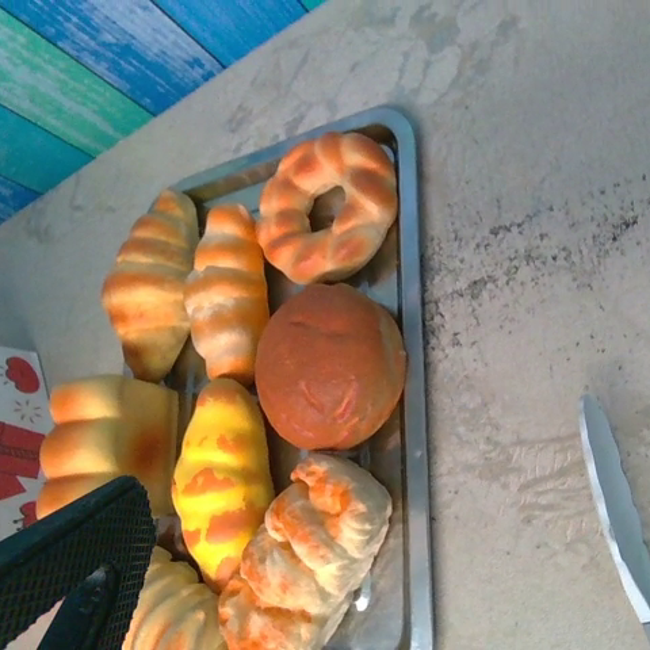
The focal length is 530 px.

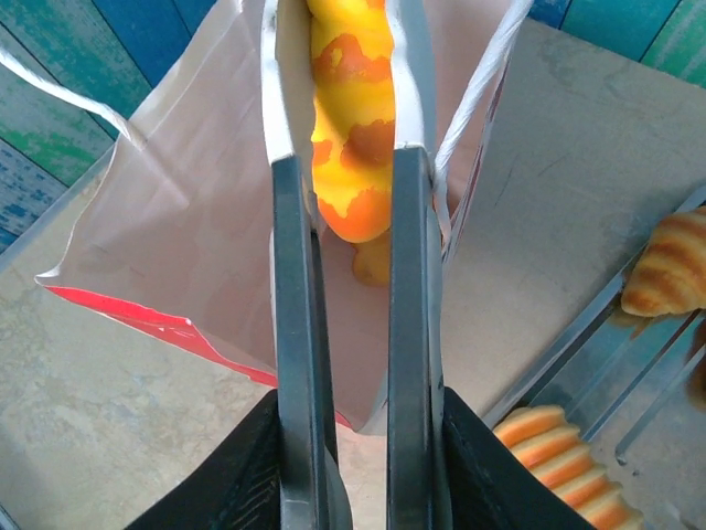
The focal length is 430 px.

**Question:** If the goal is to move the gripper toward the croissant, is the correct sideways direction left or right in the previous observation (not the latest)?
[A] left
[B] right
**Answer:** A

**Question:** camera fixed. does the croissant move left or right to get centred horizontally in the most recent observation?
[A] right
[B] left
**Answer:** B

